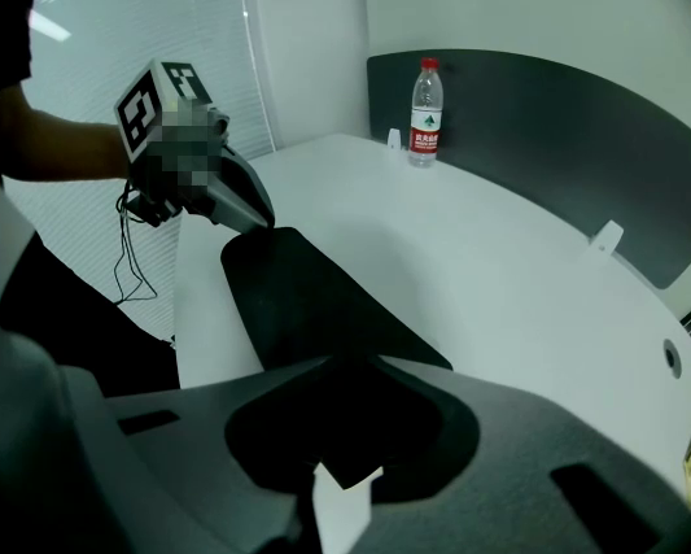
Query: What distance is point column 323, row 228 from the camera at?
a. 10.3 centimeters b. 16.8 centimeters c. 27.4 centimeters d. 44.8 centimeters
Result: c
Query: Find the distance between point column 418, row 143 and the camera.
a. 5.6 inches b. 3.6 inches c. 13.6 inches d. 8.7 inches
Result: c
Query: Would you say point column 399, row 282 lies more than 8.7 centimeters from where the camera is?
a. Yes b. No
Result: a
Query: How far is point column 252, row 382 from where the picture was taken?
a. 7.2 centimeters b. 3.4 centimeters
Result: a
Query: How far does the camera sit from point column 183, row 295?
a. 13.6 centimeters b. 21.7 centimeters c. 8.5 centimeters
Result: b
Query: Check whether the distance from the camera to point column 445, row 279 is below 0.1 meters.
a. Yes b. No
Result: b
